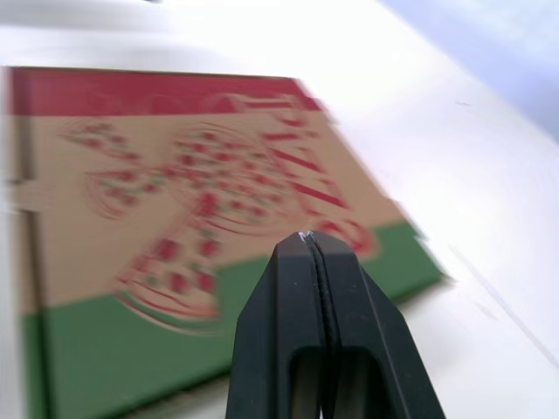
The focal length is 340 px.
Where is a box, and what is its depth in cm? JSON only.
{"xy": [160, 185], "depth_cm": 16.4}
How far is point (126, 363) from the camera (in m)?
0.12
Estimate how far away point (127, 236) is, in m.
0.14
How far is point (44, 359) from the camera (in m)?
0.11
